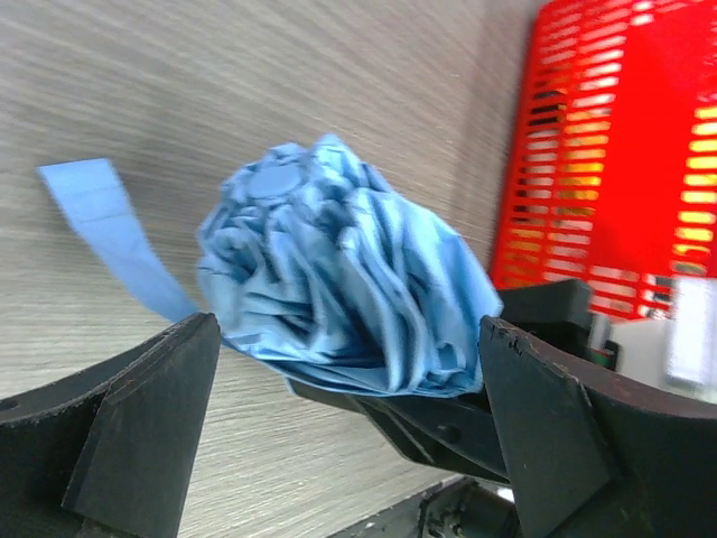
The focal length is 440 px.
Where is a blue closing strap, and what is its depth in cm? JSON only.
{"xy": [106, 213], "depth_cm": 21.3}
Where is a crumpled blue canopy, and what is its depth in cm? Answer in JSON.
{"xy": [336, 269], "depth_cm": 15.1}
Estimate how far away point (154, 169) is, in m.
0.231
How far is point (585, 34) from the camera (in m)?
0.482
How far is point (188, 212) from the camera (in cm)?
24.8
